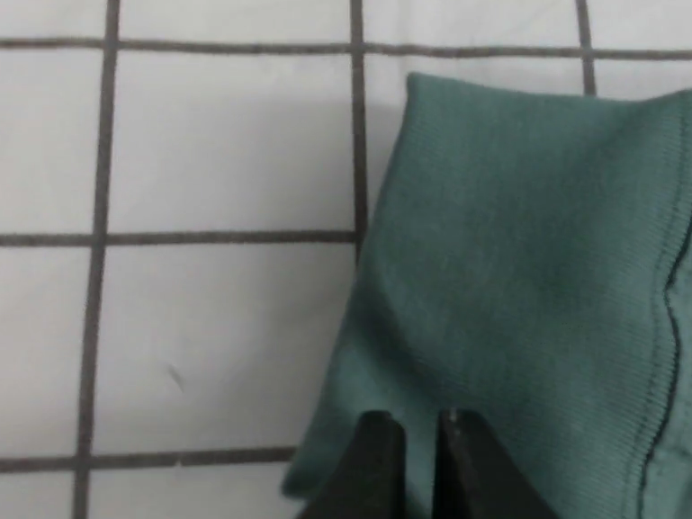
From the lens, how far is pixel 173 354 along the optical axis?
15.3 centimetres

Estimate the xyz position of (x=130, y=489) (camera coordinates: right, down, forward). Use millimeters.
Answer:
(-38, 40, 145)

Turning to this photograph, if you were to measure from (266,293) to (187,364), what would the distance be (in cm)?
2.0

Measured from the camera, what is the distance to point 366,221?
0.16 metres

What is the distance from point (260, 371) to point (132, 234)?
0.120ft

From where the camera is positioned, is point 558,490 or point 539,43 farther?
point 539,43

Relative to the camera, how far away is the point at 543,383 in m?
0.15

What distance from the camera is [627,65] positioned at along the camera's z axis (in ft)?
0.58

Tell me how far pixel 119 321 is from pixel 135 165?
3.2 centimetres

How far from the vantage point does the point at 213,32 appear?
17.4 cm

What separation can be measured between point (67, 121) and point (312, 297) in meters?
0.06

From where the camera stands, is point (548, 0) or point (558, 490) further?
point (548, 0)

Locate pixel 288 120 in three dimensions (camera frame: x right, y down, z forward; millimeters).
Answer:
(-12, -29, 168)

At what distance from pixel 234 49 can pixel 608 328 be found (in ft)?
0.31

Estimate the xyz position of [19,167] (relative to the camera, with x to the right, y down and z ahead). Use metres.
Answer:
(-0.063, -0.018, 0.163)

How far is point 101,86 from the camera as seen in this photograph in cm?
16.9

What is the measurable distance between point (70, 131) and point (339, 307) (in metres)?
0.06

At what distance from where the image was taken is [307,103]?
170mm

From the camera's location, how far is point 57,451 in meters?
0.15

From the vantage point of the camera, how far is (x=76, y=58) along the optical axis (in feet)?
0.56
